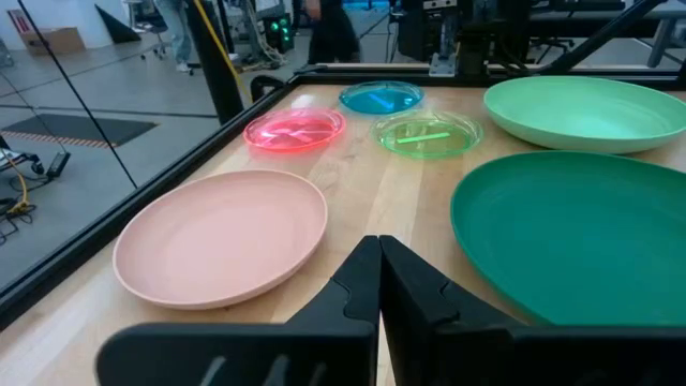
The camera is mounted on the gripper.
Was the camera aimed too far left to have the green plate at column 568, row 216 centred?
Yes
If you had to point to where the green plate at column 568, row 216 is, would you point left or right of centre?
Right
